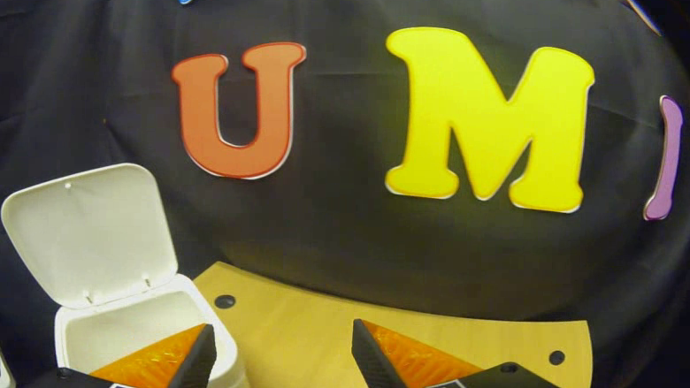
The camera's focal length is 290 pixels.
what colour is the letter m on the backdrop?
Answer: the letter m is yellow.
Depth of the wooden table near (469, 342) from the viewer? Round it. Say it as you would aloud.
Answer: Fifty centimetres.
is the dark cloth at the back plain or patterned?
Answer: it's plain, with a few creases in it.
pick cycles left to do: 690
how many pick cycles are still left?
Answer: there are 690 pick cycles left.
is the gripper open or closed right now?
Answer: it's open
